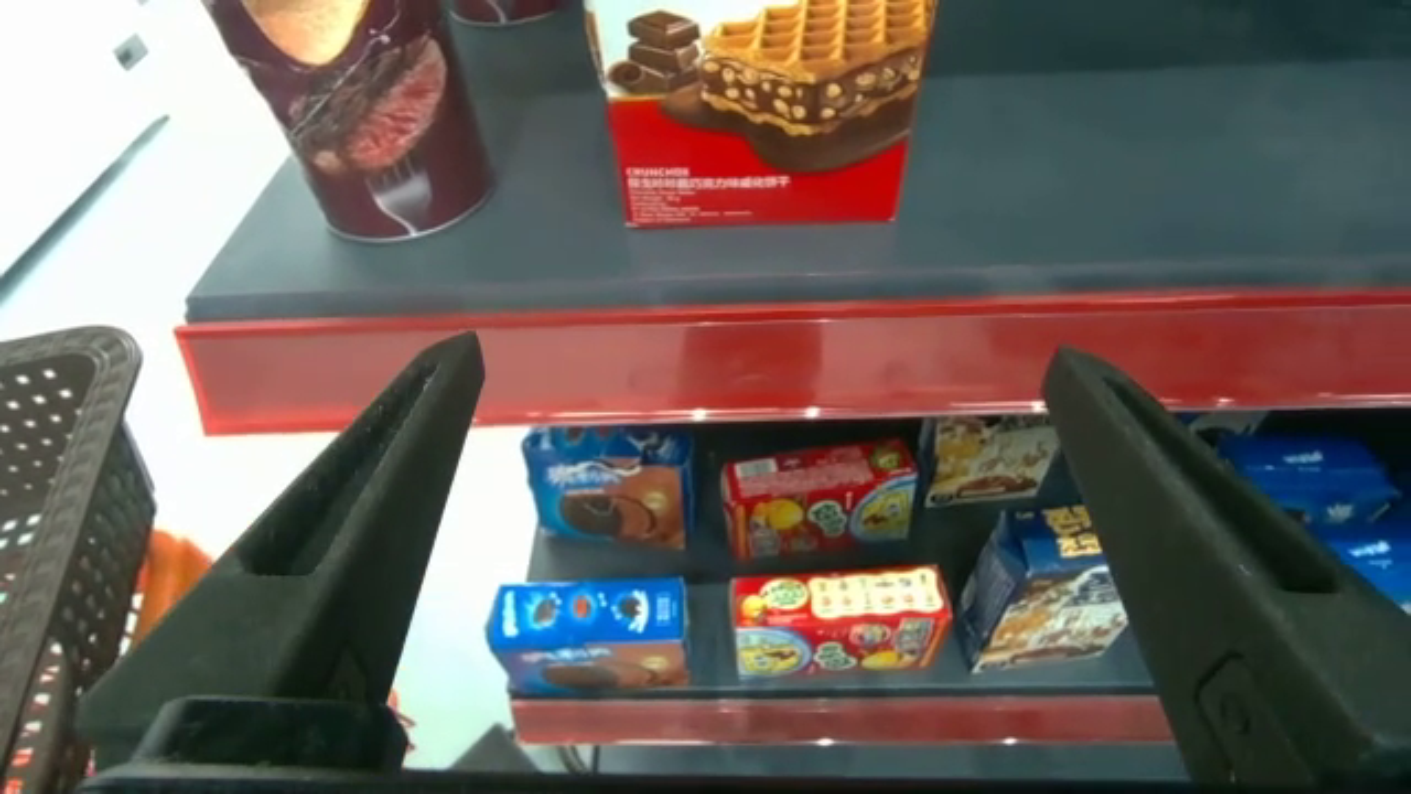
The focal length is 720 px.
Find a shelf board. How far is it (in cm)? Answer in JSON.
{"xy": [1158, 188], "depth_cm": 26.0}
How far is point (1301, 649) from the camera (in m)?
0.070
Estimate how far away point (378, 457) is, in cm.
9.6
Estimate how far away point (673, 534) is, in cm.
61.9
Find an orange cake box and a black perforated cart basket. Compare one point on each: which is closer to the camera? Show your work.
Orange cake box: pixel (849, 618), depth ≈ 49.9 cm
Black perforated cart basket: pixel (76, 486), depth ≈ 26.7 cm
Compare the depths: 26.7 < 49.9
Closer: black perforated cart basket
